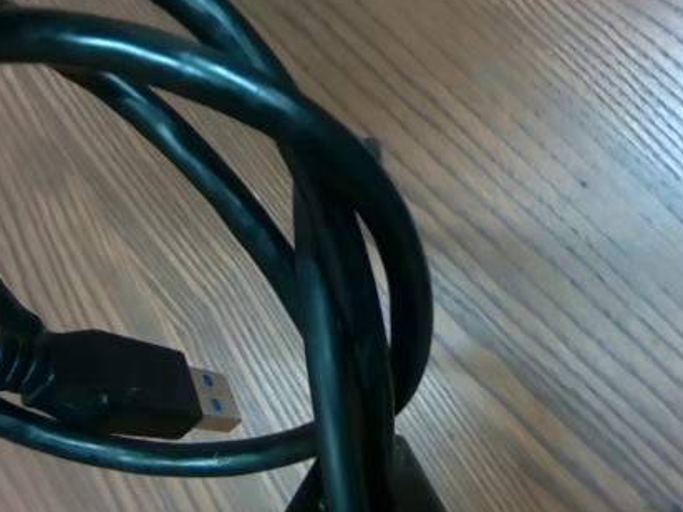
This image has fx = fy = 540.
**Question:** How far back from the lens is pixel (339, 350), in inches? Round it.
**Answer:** I'd say 3 inches.

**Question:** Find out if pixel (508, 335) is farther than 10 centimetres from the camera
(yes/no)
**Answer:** yes

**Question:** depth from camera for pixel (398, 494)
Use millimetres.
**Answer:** Depth: 68 millimetres.

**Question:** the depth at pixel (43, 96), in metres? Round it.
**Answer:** Roughly 0.30 metres.

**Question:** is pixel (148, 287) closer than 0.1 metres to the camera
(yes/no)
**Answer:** no

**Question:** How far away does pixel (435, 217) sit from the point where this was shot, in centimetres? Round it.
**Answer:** Its depth is about 23 centimetres.

